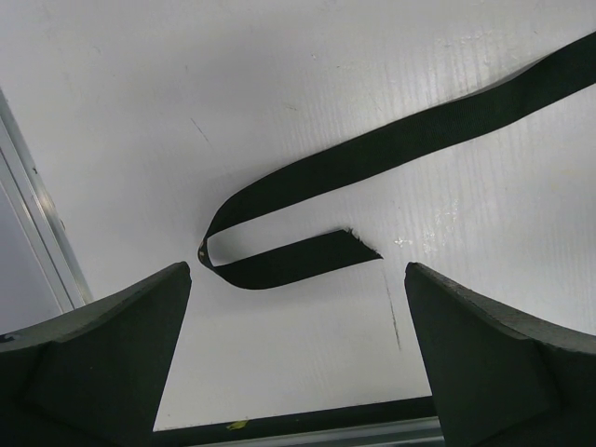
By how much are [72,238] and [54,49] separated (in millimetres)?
120

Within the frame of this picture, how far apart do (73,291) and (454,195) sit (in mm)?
281

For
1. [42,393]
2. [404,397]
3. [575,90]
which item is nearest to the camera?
[42,393]

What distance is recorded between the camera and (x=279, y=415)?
283 mm

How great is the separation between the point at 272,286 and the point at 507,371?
0.176 metres

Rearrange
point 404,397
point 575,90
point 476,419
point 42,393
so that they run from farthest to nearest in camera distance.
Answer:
point 404,397 > point 575,90 > point 476,419 > point 42,393

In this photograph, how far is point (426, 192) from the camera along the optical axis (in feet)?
0.718

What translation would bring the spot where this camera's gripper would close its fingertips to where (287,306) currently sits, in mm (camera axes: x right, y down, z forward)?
(-6, 34, 102)

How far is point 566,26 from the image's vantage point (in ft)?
0.611

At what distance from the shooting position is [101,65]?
0.216 metres

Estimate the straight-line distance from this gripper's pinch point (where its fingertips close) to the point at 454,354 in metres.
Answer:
0.068

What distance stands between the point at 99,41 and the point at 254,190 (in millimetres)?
125

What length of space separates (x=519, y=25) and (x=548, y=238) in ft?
0.400

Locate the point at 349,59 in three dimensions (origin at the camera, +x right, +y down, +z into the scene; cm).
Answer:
(2.8, -9.6, 20.1)

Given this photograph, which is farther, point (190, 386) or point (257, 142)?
point (190, 386)

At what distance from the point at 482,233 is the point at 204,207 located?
17.5 centimetres

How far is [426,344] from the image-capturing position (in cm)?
12.6

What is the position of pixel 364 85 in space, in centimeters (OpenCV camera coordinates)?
(3.7, -8.2, 20.5)

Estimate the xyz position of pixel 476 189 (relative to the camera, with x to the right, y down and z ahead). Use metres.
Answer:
(0.105, -0.025, 0.215)

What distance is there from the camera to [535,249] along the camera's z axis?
0.731 feet

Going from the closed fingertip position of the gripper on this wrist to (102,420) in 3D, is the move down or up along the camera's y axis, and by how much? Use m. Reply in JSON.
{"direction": "down", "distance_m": 0.027}

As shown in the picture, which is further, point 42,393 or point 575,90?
point 575,90

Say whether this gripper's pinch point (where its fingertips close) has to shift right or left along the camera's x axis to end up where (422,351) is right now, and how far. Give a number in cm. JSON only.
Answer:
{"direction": "right", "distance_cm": 4.6}

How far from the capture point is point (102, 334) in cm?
8.6

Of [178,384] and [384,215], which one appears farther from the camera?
[178,384]

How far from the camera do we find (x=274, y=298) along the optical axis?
250 millimetres

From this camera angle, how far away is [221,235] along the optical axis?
0.787 ft
